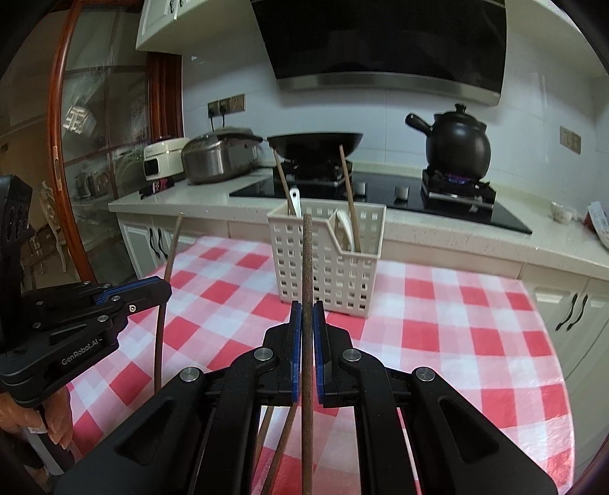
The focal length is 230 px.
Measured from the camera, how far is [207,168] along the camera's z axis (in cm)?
79.3

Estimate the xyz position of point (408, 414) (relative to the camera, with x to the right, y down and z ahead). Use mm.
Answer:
(36, 56, 62)

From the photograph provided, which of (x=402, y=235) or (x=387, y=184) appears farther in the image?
(x=387, y=184)

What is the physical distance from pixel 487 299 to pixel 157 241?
3.311ft

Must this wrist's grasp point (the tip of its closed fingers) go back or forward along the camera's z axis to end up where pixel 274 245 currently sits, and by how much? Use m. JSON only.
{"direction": "forward", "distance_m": 0.189}

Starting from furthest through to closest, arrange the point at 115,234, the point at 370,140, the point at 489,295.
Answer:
the point at 115,234
the point at 370,140
the point at 489,295

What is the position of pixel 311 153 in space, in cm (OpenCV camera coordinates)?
(1.6, -28.2, 63.3)

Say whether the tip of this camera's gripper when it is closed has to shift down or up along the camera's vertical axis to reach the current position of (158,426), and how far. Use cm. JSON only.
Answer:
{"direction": "down", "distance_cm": 1.6}

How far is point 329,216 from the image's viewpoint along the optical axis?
1.158 ft

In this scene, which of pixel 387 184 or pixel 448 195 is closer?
pixel 448 195

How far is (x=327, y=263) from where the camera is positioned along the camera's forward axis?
0.302m

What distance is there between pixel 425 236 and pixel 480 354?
0.237 metres

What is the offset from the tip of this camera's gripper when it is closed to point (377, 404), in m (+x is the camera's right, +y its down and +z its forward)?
(0.020, 0.008, -0.073)

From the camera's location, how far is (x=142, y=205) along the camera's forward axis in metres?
0.690

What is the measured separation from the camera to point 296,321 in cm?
10.3

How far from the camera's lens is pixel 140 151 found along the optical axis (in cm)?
108.4

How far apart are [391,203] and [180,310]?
1.550 ft

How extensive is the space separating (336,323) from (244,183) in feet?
2.036

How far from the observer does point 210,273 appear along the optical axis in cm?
45.3

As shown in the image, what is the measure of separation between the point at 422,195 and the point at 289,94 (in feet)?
2.496

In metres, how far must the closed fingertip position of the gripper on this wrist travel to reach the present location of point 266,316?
0.227

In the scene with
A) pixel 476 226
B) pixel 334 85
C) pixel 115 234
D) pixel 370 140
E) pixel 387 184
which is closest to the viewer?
pixel 476 226

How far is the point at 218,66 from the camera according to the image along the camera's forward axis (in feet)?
3.007

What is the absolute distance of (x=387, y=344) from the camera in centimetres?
28.1

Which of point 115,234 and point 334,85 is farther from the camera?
point 115,234

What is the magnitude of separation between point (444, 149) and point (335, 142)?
30.6cm

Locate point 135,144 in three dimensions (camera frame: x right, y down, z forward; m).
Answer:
(-1.025, -0.643, 1.028)
